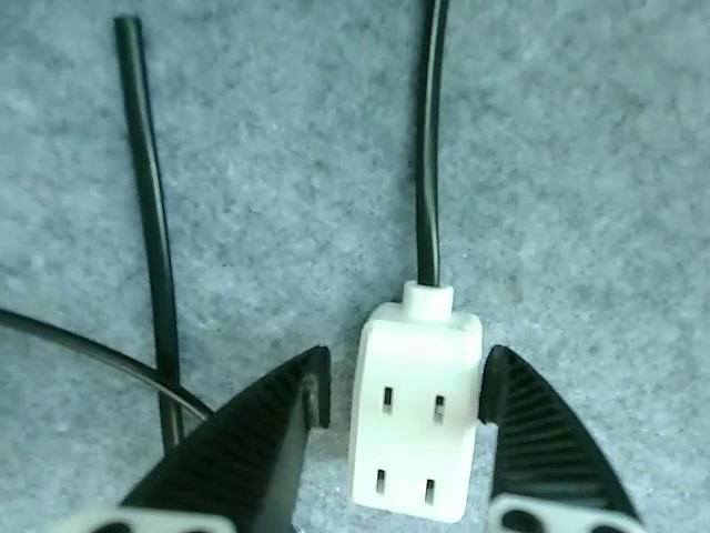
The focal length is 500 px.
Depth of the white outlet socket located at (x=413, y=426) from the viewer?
117 millimetres from the camera.
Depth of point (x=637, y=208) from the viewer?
127 millimetres from the camera.
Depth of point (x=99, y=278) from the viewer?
119 millimetres from the camera.
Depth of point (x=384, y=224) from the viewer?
122 millimetres from the camera.
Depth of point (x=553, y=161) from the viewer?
121 millimetres from the camera.
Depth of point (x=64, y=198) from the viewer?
113 millimetres from the camera.
